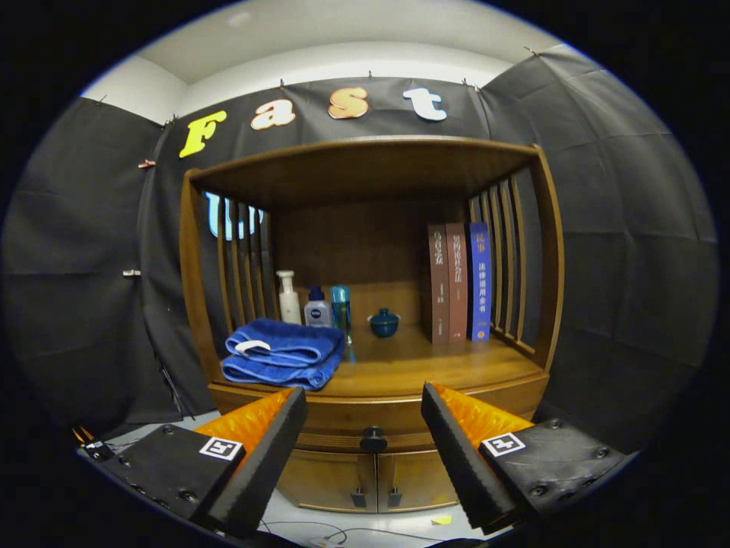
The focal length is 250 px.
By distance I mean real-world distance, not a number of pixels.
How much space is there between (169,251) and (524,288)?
55.02 inches

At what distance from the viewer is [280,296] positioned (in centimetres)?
53.0

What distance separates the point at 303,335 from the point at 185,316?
3.353 feet

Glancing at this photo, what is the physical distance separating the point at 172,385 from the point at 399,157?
5.139 ft

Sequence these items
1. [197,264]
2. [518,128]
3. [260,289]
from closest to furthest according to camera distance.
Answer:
[197,264] → [260,289] → [518,128]

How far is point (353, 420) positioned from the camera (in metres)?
0.287

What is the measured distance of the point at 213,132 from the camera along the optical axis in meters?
0.968

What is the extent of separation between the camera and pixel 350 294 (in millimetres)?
654

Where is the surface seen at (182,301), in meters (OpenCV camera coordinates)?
(-0.906, 0.147, 0.991)

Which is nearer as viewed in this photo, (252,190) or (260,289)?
(252,190)

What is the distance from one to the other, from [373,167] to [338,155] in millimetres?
77

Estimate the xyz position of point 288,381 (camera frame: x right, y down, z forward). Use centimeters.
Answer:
(-11.2, 17.9, 32.0)

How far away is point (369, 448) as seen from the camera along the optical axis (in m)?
0.254

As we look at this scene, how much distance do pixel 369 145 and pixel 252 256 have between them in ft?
1.302

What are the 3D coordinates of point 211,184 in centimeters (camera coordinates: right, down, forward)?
(-26.7, -18.2, 34.7)

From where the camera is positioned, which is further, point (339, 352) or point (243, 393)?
point (339, 352)

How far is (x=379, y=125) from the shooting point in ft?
3.369

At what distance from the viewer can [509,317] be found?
423mm

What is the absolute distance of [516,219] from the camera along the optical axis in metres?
0.375

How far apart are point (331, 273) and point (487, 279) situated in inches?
15.18

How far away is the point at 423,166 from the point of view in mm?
381

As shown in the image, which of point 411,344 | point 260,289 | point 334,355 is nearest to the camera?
point 334,355

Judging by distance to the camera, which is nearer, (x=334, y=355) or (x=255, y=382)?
(x=255, y=382)
